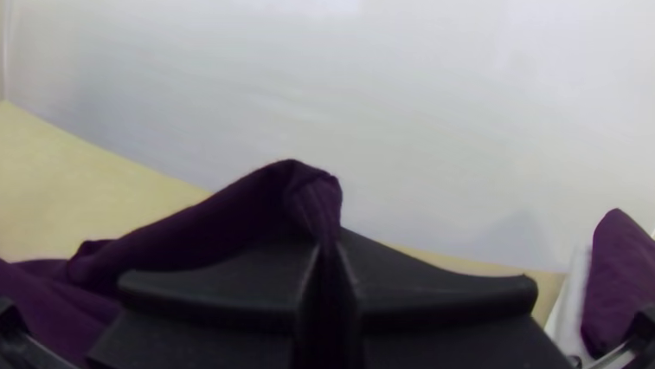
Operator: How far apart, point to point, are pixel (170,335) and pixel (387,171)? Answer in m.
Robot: That's roughly 0.387 m.
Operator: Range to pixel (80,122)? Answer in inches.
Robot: I'd estimate 17.4 in.
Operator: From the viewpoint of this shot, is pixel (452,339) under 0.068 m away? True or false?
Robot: true
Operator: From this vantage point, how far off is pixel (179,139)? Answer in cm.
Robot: Estimated at 42.6 cm.
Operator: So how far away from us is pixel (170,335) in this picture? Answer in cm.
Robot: It's roughly 3.6 cm from the lens.
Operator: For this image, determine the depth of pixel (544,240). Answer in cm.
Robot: About 42.7 cm.
